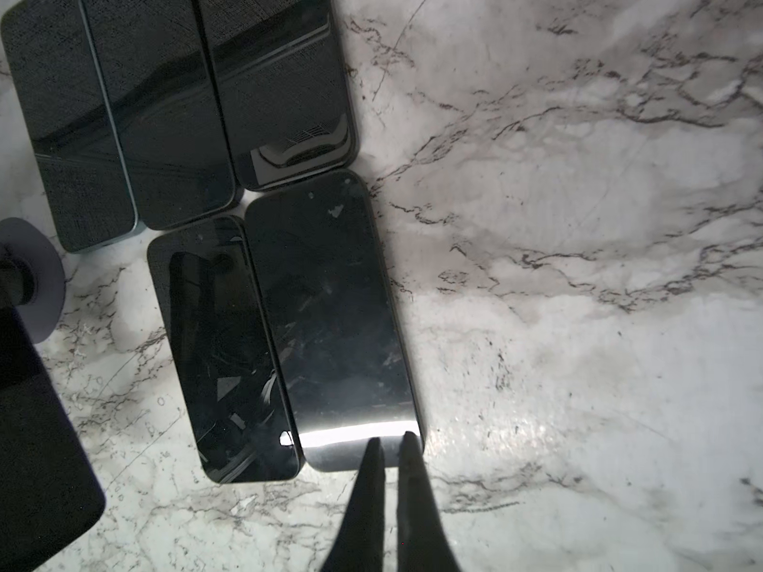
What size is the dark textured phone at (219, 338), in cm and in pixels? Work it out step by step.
Real size ≈ 14.7 cm
Endpoints: (190, 226), (256, 481)
Apparent size = √((256 - 190)² + (481 - 226)²) = 263 px
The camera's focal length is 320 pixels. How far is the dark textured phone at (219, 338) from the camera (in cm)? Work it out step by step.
Depth = focal length × real size / apparent size = 320 × 14.7 / 263 = 17.9 cm
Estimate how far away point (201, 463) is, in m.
0.20
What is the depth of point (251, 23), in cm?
16.4
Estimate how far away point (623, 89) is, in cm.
13.6
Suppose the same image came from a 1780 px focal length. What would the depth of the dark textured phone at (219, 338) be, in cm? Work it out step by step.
Depth = focal length × real size / apparent size = 1780 × 14.7 / 263 = 99.5 cm
